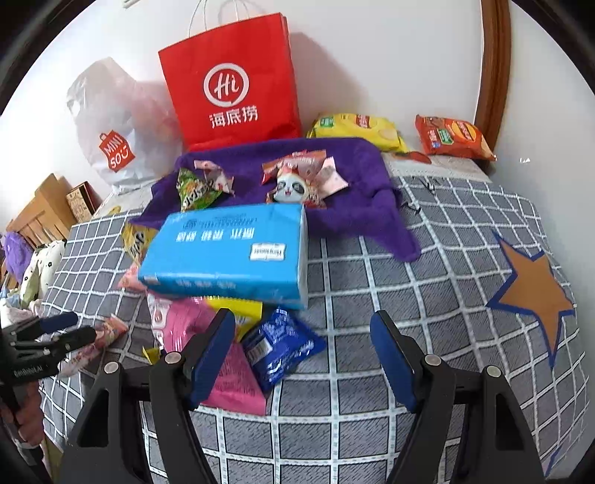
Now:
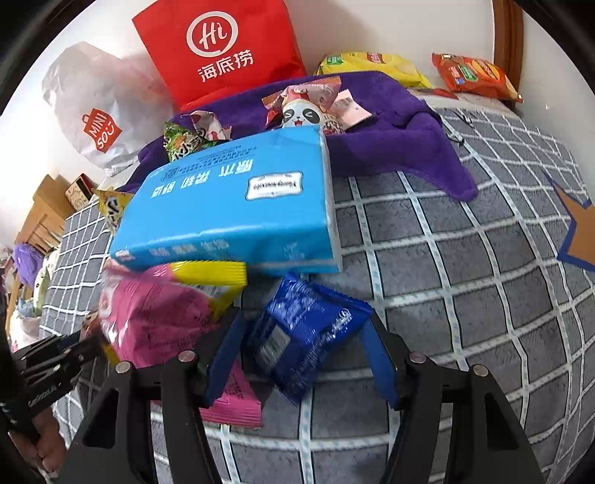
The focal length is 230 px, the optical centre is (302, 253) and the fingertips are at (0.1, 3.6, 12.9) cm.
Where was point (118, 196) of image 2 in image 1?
[144, 230]
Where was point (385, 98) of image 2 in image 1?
[361, 170]
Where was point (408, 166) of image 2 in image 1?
[367, 233]
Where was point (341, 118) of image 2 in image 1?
[322, 187]
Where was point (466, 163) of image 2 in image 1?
[417, 230]
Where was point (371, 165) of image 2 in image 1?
[338, 232]
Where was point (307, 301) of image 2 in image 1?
[289, 328]
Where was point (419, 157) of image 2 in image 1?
[375, 229]
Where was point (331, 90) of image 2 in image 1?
[317, 163]
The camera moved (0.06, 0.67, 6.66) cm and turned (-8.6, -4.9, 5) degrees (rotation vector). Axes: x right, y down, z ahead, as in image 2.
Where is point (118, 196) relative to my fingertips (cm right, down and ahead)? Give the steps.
Same point in image 1: (144, 230)
Lens distortion: too large to triangulate
Estimated depth ≈ 13.7 cm
Right of the camera ≈ -14.9 cm
Down from the camera ≈ -4.6 cm
From the fingertips = (right, down, depth) - fingertips = (-14.9, -4.6, 13.7) - (0.1, 3.6, 12.9) = (-15.0, -8.2, 0.8) cm
If I closed now, would that point be between the fingertips? no
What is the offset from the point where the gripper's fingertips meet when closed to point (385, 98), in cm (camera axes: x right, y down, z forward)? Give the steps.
Same point in image 1: (361, 170)
Lens distortion: too large to triangulate
Estimated depth ≈ 21.0 cm
Right of the camera ≈ 9.7 cm
Down from the camera ≈ -18.1 cm
From the fingertips = (right, down, depth) - fingertips = (9.7, -18.1, 21.0) - (0.1, 3.6, 12.9) = (9.6, -21.7, 8.1) cm
If I closed now, would that point be between the fingertips? no
